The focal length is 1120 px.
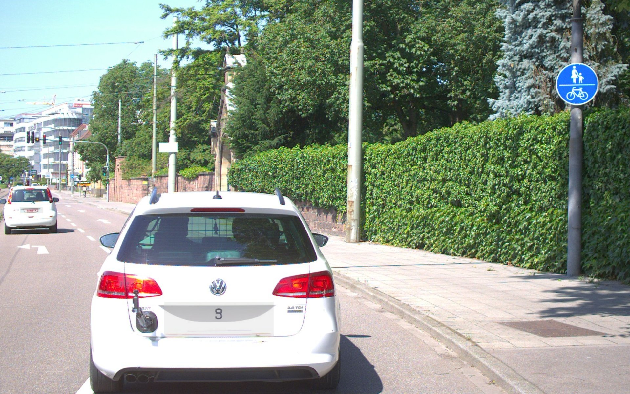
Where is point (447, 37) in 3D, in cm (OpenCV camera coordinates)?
(444, -510, 3708)

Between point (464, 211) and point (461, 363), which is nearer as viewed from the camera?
point (461, 363)

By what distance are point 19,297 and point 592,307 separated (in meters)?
7.22

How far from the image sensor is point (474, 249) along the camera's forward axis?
20.9m

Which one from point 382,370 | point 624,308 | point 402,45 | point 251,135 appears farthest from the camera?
point 251,135

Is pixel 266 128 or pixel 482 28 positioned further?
pixel 266 128

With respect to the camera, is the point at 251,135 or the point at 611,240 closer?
the point at 611,240

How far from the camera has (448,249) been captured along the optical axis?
21577 millimetres

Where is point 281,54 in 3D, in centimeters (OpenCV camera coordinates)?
(-112, -492, 4032)

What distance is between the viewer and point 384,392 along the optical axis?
7554mm

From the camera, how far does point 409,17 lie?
42.8 metres

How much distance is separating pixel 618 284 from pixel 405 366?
21.9 feet

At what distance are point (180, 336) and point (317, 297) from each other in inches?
33.7

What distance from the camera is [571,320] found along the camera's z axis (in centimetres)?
1116

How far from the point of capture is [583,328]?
1050 cm

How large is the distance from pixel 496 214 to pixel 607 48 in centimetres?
426

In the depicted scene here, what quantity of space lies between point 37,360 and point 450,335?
3805 mm

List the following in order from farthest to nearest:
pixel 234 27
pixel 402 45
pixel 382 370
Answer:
pixel 234 27 > pixel 402 45 > pixel 382 370

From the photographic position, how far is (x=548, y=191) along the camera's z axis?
17.7 m

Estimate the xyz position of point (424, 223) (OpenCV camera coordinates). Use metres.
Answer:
(2.38, 0.64, 23.90)

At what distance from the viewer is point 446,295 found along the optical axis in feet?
44.1

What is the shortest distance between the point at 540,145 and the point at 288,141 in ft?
79.0

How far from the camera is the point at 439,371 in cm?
876
